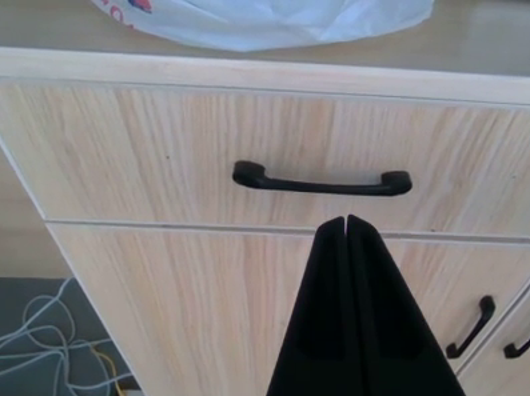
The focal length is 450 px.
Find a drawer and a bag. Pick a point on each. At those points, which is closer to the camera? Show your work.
Drawer: pixel (126, 151), depth ≈ 26.7 cm
Bag: pixel (242, 26), depth ≈ 23.0 cm
Comparison: 23.0 < 26.7
Closer: bag
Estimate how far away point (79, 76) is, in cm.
24.1
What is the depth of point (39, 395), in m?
1.029
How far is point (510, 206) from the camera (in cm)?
31.0
